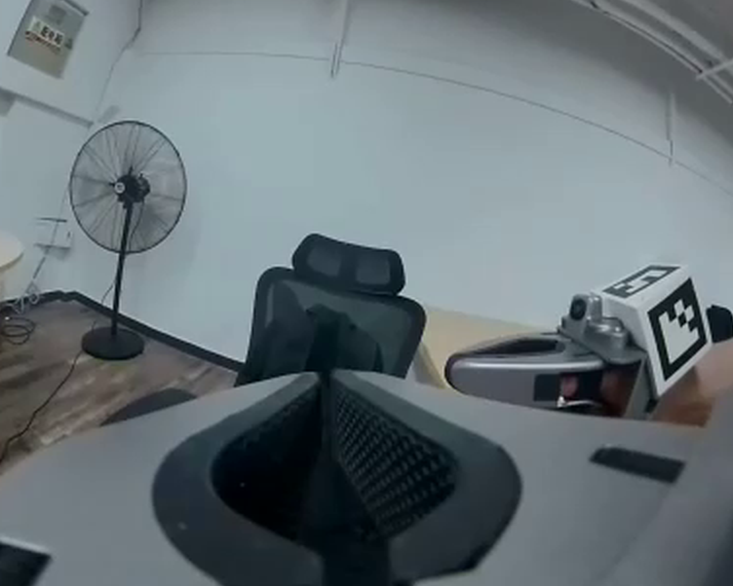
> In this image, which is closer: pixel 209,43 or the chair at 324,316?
chair at 324,316
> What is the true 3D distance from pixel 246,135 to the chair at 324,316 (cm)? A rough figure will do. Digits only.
151
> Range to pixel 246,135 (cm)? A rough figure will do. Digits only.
155
